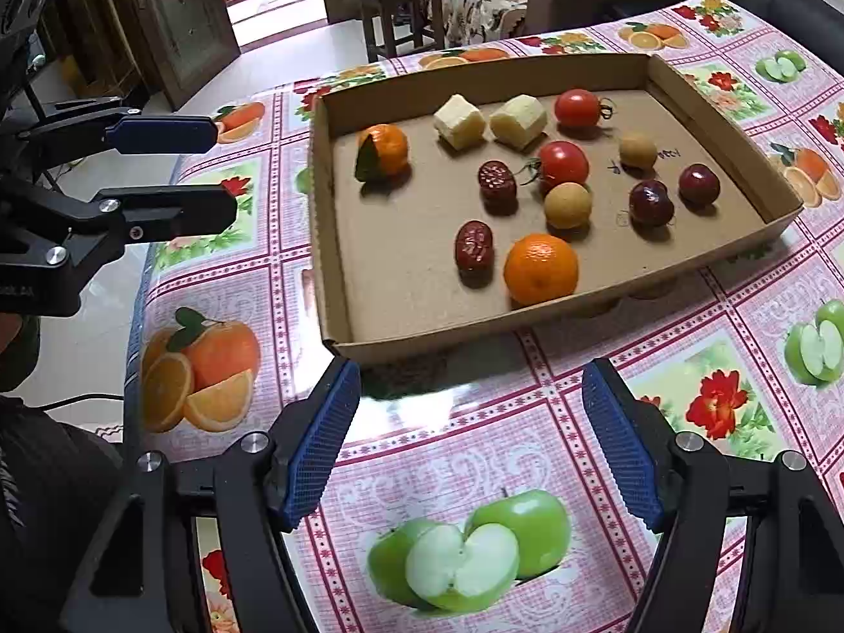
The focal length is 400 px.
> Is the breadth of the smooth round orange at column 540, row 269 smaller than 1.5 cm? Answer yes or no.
no
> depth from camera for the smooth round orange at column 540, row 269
17.5 cm
